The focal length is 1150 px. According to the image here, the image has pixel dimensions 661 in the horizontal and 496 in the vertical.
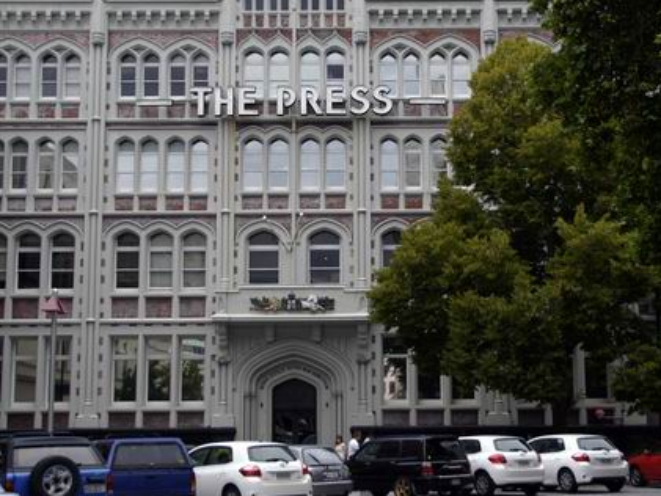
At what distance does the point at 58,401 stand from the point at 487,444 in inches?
736

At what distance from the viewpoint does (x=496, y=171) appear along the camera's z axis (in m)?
36.0

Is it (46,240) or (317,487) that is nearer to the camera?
(317,487)

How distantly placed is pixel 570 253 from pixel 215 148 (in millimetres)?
14939

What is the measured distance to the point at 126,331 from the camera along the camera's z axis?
1638 inches

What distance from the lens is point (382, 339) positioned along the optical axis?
41240mm

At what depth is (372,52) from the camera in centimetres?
4310

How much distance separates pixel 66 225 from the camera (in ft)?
138

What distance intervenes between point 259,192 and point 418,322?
9.66 metres

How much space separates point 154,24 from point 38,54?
4468 millimetres

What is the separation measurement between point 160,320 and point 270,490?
64.2 ft

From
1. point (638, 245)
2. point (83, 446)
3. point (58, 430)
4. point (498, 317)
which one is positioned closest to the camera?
point (83, 446)

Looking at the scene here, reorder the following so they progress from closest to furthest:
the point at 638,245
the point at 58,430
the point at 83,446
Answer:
the point at 83,446 → the point at 638,245 → the point at 58,430

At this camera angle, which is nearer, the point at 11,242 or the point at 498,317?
the point at 498,317

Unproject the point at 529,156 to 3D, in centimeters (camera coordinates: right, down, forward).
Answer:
(618, -285, 3545)

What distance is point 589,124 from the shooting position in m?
20.1

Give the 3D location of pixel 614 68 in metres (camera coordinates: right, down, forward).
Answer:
(4.72, -2.99, 18.97)

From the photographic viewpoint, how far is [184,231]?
138 feet

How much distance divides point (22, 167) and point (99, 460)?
26.5m

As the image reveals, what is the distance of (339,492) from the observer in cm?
2564

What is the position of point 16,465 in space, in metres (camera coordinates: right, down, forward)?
(-4.75, 3.29, 17.51)

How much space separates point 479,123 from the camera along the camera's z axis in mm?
36492

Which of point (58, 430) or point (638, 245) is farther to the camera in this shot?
point (58, 430)
